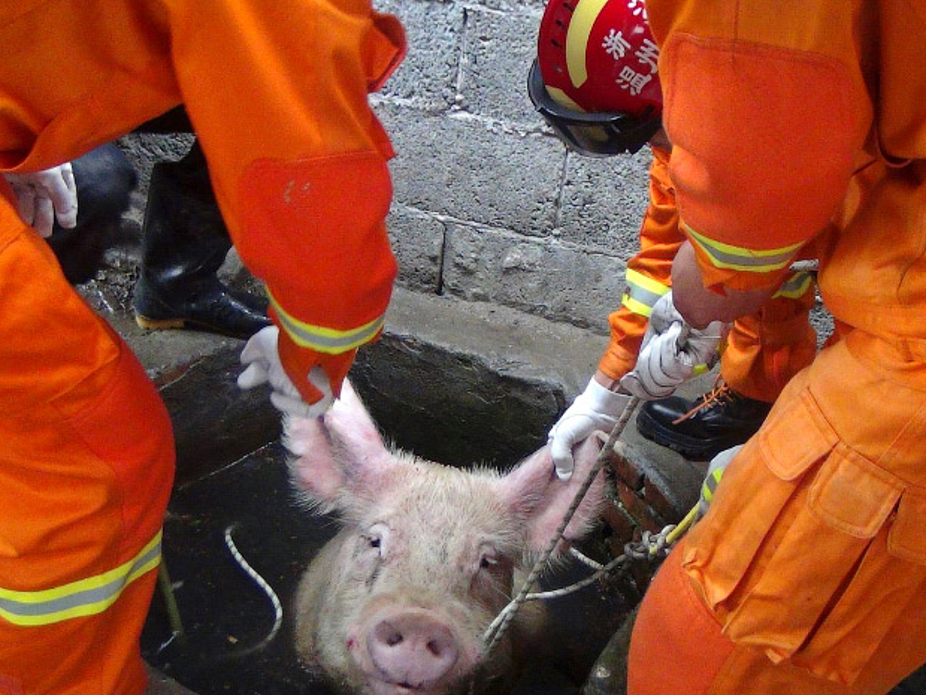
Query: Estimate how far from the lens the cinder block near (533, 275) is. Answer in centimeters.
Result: Roughly 198cm.
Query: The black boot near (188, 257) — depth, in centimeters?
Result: Roughly 164cm.
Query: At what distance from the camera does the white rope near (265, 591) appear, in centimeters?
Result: Roughly 158cm.
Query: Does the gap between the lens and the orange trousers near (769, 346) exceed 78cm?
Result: Yes.
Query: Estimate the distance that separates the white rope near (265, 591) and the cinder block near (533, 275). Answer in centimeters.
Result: Roughly 80cm.
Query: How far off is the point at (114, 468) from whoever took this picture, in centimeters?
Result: Roughly 90cm.
